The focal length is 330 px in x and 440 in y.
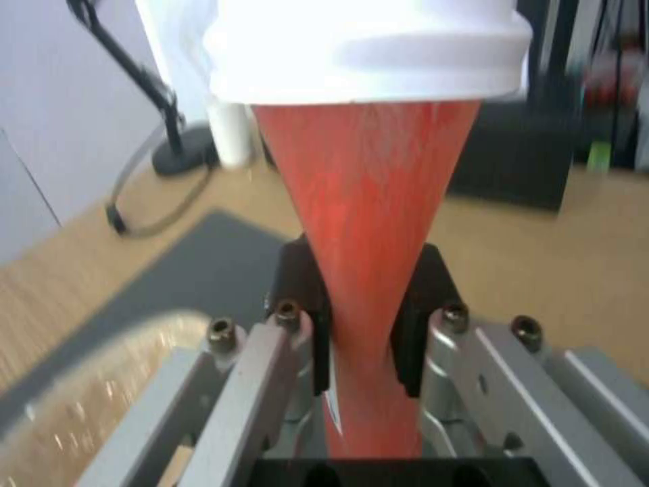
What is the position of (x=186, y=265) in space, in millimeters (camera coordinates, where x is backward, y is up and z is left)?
(-436, -18, 186)

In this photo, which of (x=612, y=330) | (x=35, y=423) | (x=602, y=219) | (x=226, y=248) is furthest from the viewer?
(x=226, y=248)

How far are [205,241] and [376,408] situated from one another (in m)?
0.401

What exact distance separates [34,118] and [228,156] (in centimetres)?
51.4

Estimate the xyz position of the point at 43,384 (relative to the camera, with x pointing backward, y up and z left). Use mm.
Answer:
(-345, -108, 299)

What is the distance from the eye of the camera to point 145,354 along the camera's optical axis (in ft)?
0.870

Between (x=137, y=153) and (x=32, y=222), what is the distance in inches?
11.56

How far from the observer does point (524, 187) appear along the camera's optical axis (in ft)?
1.278

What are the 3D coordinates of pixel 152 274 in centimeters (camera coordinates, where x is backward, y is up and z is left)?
(-43.7, -2.7, 23.2)

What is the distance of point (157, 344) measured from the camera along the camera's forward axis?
0.266m

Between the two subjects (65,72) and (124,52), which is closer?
(124,52)

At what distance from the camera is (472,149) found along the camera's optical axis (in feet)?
1.314

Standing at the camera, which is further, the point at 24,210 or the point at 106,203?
the point at 24,210

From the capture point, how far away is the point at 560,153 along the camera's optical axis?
355 millimetres

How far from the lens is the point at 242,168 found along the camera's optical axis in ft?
1.975

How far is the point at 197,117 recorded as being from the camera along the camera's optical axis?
3.109 feet

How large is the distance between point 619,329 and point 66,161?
3.612ft

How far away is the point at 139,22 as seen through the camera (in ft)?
2.947

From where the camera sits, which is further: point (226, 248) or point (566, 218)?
point (226, 248)

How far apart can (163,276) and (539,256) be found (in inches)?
17.48

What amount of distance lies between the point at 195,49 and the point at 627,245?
87.8 cm

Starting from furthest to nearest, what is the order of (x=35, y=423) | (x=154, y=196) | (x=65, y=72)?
(x=65, y=72), (x=154, y=196), (x=35, y=423)

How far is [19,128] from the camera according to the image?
2.318 ft
